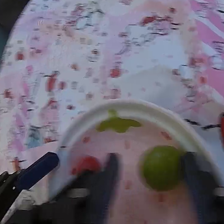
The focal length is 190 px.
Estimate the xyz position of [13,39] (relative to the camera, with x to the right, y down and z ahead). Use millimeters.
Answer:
(-244, -167, 378)

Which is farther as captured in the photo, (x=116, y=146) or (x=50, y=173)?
(x=50, y=173)

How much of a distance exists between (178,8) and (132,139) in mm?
139

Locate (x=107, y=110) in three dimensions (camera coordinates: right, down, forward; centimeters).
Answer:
(-0.4, -0.2, 17.4)

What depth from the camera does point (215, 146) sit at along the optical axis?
0.113m

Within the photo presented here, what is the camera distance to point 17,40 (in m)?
0.374

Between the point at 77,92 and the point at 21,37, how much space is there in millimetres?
268

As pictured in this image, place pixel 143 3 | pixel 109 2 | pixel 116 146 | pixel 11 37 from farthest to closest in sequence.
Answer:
pixel 11 37
pixel 109 2
pixel 143 3
pixel 116 146

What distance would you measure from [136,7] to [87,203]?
223 millimetres

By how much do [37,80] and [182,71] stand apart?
0.872 ft

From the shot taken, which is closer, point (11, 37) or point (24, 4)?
point (11, 37)

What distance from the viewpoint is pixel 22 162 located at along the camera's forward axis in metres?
0.283

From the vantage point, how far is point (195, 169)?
0.084m

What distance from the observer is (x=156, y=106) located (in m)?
0.136

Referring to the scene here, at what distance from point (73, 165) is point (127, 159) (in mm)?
73

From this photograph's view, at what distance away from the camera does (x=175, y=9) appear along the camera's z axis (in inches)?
6.42

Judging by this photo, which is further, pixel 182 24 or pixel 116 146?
pixel 116 146

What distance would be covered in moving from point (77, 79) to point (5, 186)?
0.510 feet

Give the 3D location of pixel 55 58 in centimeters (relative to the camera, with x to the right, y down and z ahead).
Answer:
(-9.9, -8.8, 30.0)

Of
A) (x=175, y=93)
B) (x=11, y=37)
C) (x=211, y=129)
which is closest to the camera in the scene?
(x=211, y=129)

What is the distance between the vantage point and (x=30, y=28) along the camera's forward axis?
0.376 meters

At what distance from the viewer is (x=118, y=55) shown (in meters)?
0.199

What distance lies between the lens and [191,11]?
0.146 meters
